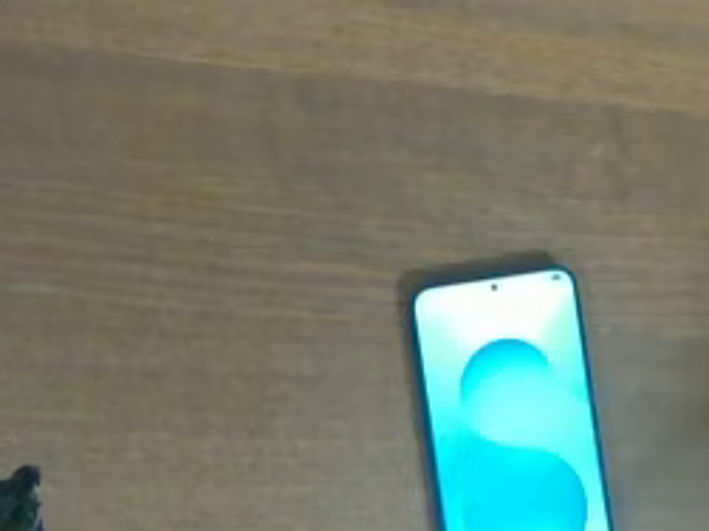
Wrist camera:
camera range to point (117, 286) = 39.1 centimeters
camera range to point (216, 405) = 39.2 centimeters
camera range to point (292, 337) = 39.7 centimeters
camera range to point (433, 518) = 39.9 centimeters
